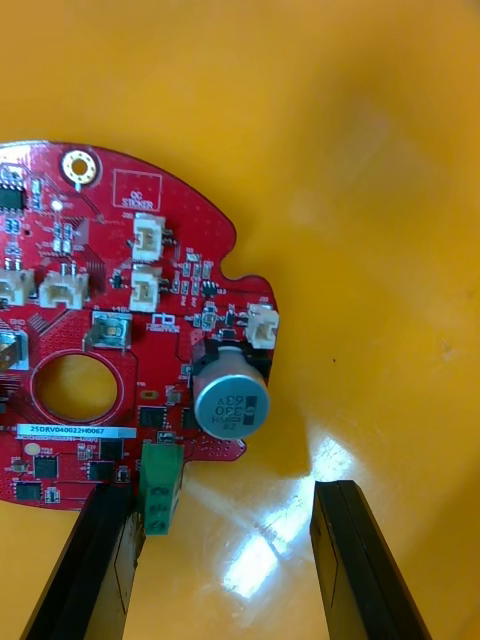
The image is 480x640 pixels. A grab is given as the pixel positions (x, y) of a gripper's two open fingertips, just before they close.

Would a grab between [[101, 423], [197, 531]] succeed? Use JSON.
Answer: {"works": true}

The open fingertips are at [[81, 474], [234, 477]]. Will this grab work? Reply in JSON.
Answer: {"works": true}

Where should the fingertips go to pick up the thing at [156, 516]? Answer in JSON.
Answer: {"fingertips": [[95, 468], [215, 484]]}

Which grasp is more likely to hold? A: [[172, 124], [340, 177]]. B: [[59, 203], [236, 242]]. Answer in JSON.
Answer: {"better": "B", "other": "misses"}

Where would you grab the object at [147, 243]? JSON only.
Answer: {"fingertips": [[148, 328], [150, 181]]}

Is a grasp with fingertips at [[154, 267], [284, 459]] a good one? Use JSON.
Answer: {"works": true}

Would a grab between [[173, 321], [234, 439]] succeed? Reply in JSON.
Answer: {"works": true}

